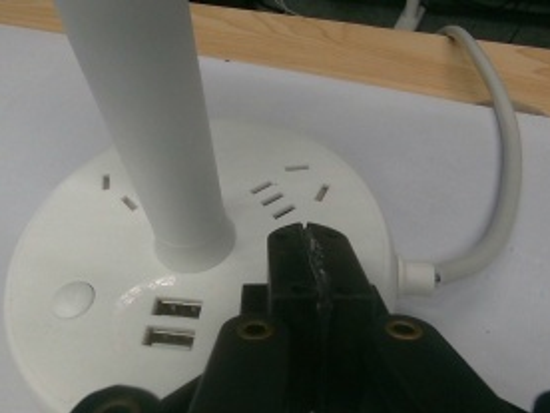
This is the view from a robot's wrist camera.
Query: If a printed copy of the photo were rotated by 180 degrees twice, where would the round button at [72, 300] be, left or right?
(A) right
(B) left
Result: B
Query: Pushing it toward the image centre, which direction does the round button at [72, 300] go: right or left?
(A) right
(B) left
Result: A
